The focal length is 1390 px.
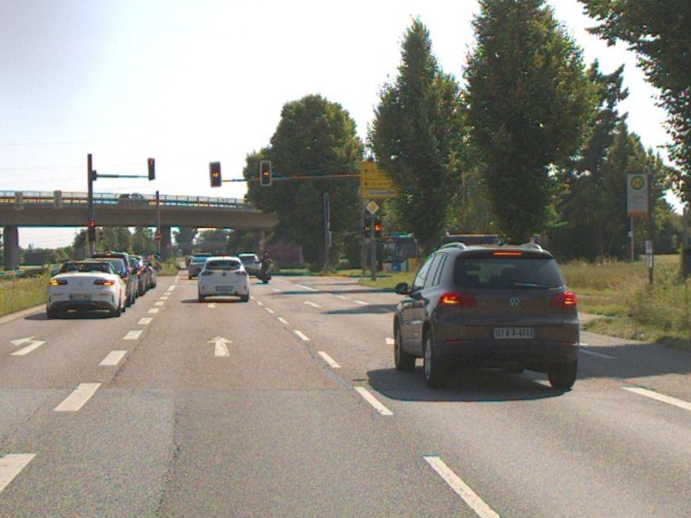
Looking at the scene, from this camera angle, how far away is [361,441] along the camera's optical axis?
38.4ft

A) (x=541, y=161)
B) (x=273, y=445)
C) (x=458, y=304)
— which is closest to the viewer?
(x=273, y=445)

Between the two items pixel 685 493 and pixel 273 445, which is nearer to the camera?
pixel 685 493

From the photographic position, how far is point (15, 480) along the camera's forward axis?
30.9 ft

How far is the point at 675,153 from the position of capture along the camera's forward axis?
28.0 meters

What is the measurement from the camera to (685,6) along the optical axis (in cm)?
2772

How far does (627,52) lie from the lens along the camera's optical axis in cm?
2857

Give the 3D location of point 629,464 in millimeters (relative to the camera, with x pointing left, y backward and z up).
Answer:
(-2150, -10688, -1493)

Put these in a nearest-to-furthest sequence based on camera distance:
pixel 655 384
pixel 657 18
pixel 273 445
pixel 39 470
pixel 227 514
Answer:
1. pixel 227 514
2. pixel 39 470
3. pixel 273 445
4. pixel 655 384
5. pixel 657 18

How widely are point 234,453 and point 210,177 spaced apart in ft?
224

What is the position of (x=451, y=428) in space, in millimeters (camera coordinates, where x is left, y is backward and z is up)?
(-962, -12796, -1486)

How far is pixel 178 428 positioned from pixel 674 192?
17.9 m

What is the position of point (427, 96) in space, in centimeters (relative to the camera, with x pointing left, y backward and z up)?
(-377, -6529, 724)

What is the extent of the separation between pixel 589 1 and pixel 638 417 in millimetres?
15864

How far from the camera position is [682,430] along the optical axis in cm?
1294

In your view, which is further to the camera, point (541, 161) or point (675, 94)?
point (541, 161)

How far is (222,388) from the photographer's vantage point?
16417mm

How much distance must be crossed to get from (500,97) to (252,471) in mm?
37590

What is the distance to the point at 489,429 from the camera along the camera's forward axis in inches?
504

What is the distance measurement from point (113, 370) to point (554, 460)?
9.25m

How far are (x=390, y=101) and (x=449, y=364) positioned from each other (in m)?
51.1

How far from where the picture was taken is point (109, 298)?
112 feet

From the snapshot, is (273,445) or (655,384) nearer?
(273,445)
